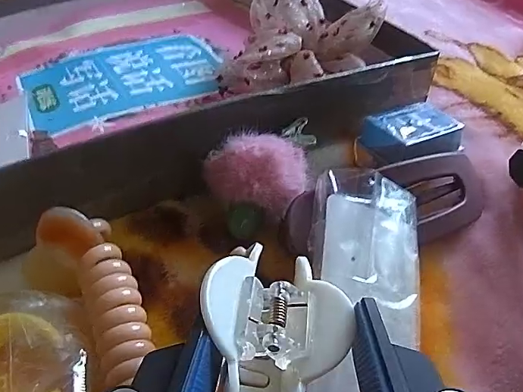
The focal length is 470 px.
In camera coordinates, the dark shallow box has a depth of 16.0 cm.
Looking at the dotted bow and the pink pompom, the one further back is the dotted bow.
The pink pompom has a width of 3.7 cm.
